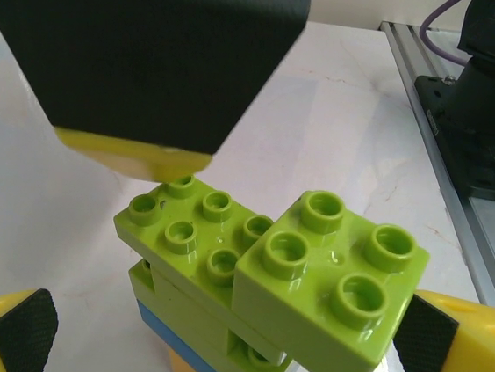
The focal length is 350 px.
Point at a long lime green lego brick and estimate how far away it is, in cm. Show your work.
Pixel: (186, 227)
Edge pixels: (191, 297), (256, 215)
Apparent size = sqrt((256 - 191)^2 + (297 - 215)^2) = 105 px
Physical size: about 2.8 cm
Distance = focal length * physical size / apparent size = 350 * 2.8 / 105 = 9.3 cm
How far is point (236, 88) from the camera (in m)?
0.07
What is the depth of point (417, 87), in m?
0.40
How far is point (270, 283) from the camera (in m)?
0.07
